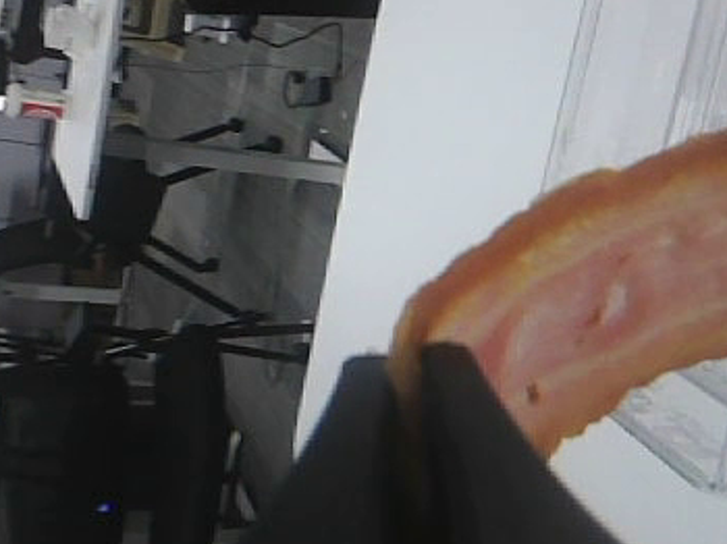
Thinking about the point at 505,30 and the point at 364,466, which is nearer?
the point at 364,466

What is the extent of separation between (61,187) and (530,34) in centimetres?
248.2

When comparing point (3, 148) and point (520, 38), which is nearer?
point (520, 38)

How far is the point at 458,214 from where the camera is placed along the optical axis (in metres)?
0.593

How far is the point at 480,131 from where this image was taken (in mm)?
576

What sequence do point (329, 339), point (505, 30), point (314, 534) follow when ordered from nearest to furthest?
1. point (314, 534)
2. point (505, 30)
3. point (329, 339)

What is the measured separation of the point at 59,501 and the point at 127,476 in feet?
0.510

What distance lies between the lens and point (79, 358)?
250.2 cm

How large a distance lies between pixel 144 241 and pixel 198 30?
47.92 inches

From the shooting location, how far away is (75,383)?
2483mm

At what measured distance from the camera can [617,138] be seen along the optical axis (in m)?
0.450

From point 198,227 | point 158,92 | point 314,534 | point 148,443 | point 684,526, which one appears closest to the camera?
point 314,534

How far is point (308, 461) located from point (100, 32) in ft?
7.230

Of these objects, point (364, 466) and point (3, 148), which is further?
point (3, 148)

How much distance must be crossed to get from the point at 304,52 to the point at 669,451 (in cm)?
277.8

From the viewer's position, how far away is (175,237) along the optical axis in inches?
164.10

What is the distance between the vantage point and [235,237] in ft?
11.362

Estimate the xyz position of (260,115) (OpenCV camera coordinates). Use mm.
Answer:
(-333, -506, 3322)

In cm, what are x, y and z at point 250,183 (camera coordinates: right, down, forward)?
(-36.7, -28.6, 335.3)

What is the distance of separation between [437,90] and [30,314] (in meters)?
4.278

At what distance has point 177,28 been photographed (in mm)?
4390

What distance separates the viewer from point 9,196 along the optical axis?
4.978m

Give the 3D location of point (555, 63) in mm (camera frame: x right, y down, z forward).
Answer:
(96, -104, 510)
